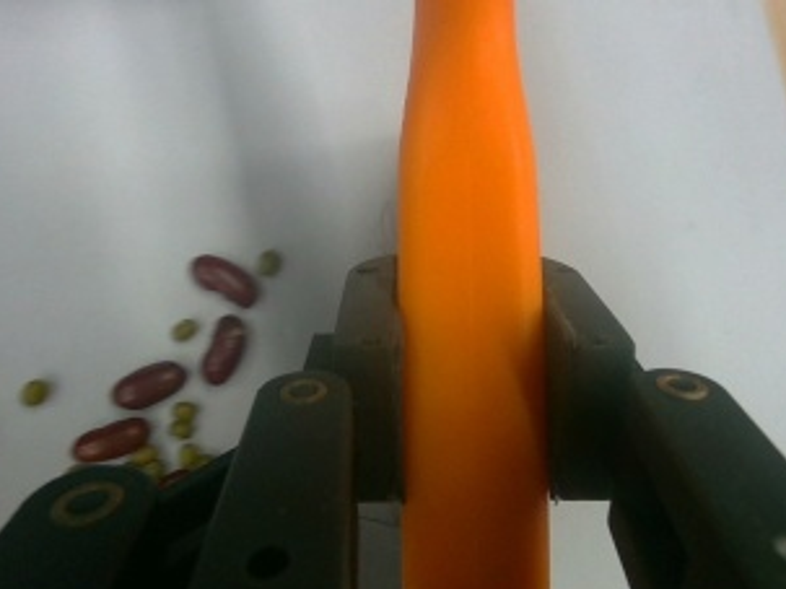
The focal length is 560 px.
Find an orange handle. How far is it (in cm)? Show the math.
Position in the image: (468, 229)
Edges: (400, 312), (540, 310)
Apparent size = sqrt((540 - 400)^2 + (312 - 310)^2) = 140 px
Physical size: about 1.7 cm
Distance = focal length * physical size / apparent size = 560 * 1.7 / 140 = 6.8 cm
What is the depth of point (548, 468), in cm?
7.2
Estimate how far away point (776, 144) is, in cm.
21.4
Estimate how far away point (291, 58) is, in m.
0.139
